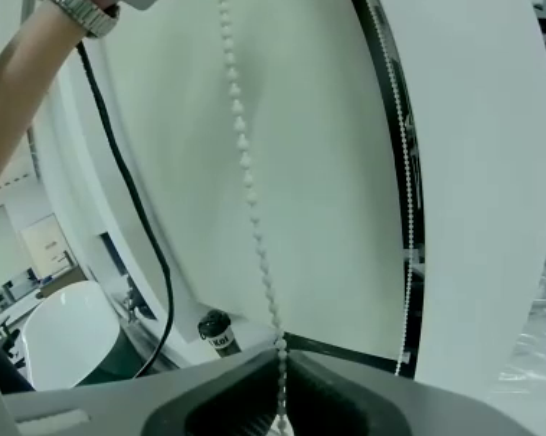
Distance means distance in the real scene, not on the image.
### Can you estimate how far the spot at 164,284 is from the spot at 212,187? Answer in a sentence.
Taking depth into account, the spot at 212,187 and the spot at 164,284 are 430 millimetres apart.

### Distance, the spot at 166,241 to the spot at 294,330? Answer in a sentence.
Going straight from the spot at 166,241 to the spot at 294,330 covers 513 millimetres.

### Need depth of the spot at 212,187 from the camera. Answer in a sentence.
Looking through the camera, the spot at 212,187 is about 458 millimetres away.

### In this picture, how far from the camera is the spot at 166,241? Answer in a sentence.
Measured from the camera, the spot at 166,241 is 707 millimetres away.

